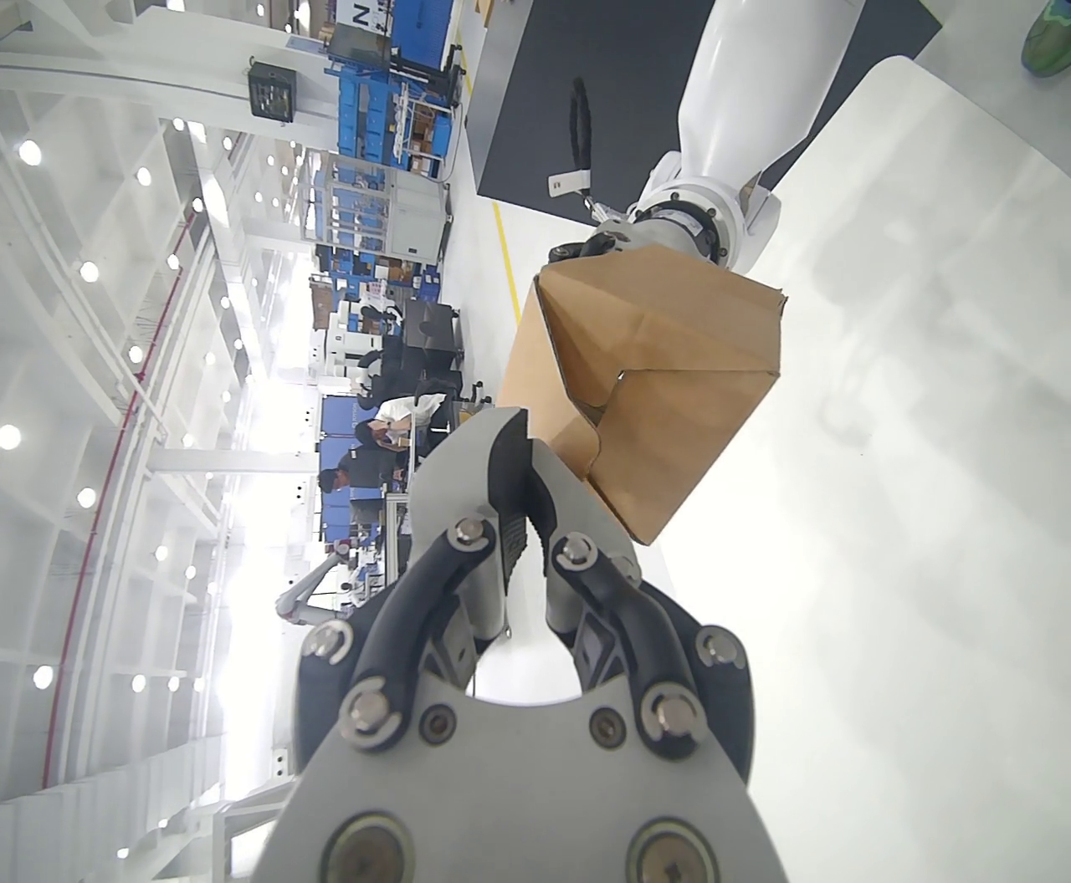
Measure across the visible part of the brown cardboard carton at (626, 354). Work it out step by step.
Physical size ≈ 8.6 cm
Edges: (533, 284), (733, 435)
Size in pixels = sqrt((733 - 533)^2 + (435 - 284)^2) = 251 px
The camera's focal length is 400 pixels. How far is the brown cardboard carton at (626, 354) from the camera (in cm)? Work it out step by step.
Distance = focal length * physical size / size in pixels = 400 * 8.6 / 251 = 13.7 cm
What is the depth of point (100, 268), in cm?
442.3
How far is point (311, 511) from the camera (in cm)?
595.0
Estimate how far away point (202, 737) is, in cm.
493.3
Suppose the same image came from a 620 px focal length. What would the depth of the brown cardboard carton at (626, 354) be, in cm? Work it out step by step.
Distance = focal length * physical size / size in pixels = 620 * 8.6 / 251 = 21.2 cm
